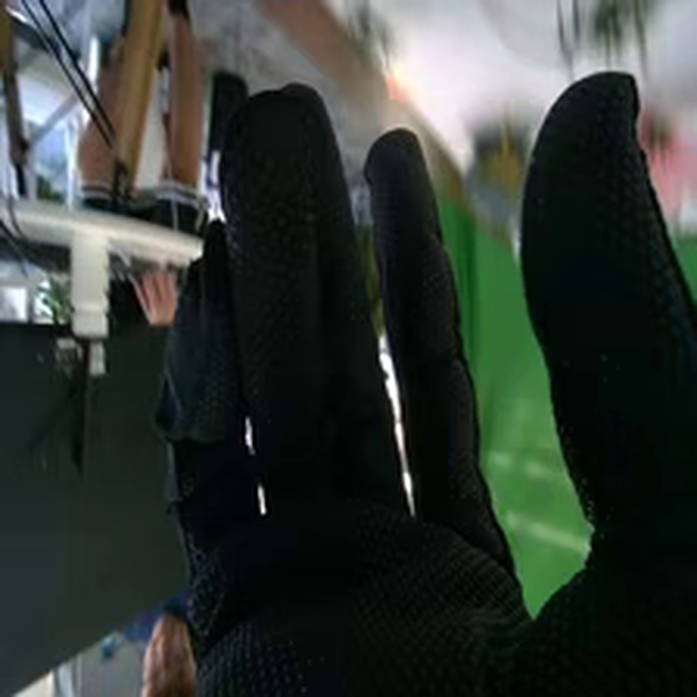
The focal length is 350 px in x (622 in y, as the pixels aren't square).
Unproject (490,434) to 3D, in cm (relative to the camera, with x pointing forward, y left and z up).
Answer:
(128.3, -50.6, -18.2)

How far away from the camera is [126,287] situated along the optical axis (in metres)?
0.703

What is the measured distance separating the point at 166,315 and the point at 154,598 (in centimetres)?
34.9

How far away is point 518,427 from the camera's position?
1221mm

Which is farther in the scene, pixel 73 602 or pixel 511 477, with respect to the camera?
pixel 511 477

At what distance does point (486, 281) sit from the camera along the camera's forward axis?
4.340 feet

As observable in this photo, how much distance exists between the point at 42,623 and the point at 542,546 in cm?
129.7

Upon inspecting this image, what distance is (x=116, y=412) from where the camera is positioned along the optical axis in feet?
2.240

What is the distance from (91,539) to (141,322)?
250 millimetres

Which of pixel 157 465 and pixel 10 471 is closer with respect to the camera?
pixel 10 471

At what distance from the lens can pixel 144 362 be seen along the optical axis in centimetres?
73.3

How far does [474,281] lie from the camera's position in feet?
4.443

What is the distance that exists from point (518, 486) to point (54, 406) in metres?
1.267

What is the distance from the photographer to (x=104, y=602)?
675mm

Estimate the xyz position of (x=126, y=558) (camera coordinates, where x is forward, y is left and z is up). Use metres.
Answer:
(0.708, 0.459, -0.243)

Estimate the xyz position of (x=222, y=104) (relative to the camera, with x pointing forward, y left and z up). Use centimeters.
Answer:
(187.8, 69.4, 73.0)

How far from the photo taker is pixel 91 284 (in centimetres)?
54.0

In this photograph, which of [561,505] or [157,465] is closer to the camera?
[157,465]

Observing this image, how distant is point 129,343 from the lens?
706mm

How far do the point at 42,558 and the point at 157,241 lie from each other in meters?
0.359

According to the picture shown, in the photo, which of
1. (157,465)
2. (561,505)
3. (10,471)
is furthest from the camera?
(561,505)

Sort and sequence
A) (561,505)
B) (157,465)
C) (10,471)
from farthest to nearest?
(561,505) > (157,465) > (10,471)

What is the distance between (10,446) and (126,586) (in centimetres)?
25.8
